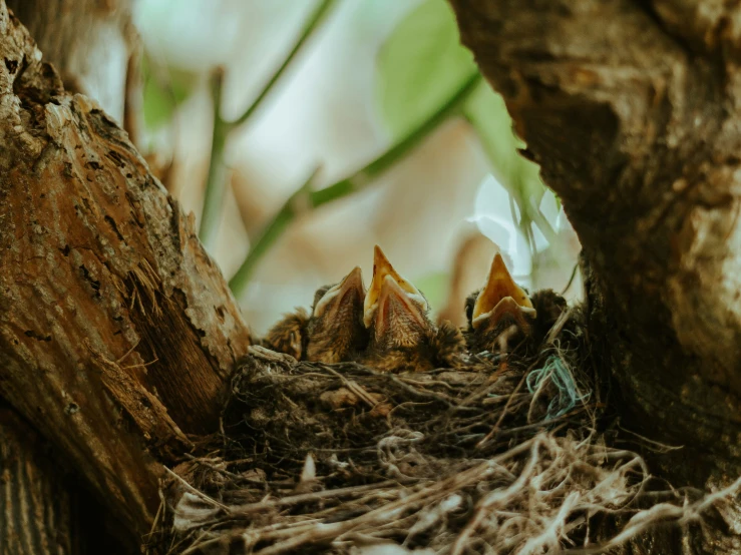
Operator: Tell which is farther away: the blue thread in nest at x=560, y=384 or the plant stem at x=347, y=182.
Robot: The plant stem
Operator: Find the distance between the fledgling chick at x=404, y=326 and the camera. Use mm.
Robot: 362 millimeters
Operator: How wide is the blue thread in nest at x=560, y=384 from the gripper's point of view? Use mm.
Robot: 15 millimeters
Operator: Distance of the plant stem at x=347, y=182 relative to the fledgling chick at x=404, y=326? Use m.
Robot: 0.07 meters
